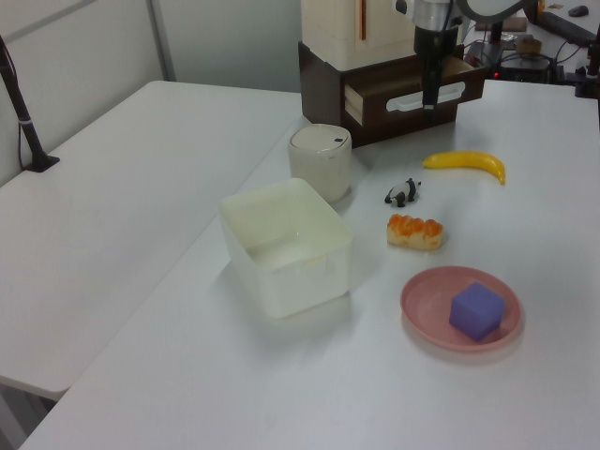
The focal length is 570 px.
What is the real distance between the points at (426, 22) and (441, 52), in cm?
6.4
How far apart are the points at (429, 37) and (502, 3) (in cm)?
18.0
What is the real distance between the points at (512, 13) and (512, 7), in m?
0.015
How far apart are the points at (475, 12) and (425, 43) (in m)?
0.162
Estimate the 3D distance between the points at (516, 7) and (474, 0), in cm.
6.0
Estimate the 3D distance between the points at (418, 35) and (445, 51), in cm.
5.5
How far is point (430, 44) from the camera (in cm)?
99.5
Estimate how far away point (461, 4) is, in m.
0.853
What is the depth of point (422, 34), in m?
0.992
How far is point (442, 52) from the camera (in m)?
1.003
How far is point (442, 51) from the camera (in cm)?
100.1
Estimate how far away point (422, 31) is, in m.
0.998
